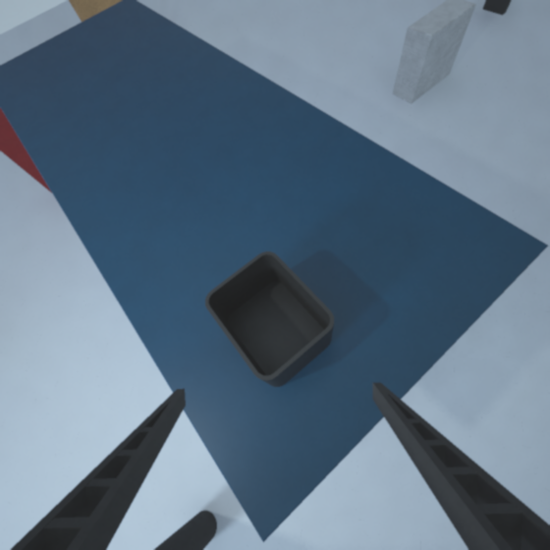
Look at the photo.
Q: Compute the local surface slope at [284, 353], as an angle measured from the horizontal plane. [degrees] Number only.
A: 0
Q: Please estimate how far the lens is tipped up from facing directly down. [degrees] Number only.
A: 27
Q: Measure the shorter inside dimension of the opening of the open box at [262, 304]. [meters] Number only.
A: 0.103
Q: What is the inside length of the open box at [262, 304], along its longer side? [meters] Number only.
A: 0.126
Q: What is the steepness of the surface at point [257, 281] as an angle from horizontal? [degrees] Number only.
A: 90
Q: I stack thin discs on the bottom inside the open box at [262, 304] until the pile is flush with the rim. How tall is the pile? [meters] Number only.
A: 0.086
